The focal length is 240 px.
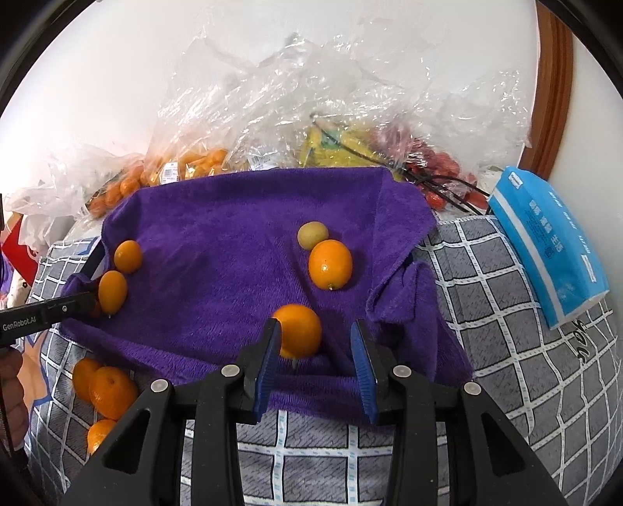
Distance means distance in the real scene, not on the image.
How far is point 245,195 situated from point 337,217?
10.6cm

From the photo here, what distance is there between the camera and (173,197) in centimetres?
25.2

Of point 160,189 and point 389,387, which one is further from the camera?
point 160,189

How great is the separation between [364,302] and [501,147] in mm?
364

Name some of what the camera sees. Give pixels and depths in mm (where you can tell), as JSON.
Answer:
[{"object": "yellowish fruit", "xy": [312, 234], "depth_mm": 191}, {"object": "blue tissue pack", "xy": [545, 249]}, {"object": "purple towel", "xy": [218, 241], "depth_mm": 220}, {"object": "orange kumquat", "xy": [298, 331], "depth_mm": 129}]

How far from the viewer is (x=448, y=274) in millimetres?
180

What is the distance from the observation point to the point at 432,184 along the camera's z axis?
9.23 inches

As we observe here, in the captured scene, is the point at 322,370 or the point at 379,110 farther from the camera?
the point at 379,110

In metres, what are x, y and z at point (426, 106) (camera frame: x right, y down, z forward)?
(0.154, -0.223, 0.256)

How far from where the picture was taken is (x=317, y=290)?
0.176 metres

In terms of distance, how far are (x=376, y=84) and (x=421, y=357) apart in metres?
0.256

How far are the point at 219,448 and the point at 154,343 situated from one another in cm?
15.0

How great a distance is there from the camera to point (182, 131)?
0.909ft

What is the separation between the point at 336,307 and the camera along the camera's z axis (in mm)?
166

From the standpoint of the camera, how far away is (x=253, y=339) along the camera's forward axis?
153 mm

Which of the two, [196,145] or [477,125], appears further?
[196,145]

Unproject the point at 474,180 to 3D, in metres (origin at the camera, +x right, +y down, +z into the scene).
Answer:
(0.198, -0.106, 0.239)

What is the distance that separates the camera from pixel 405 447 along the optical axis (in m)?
0.043
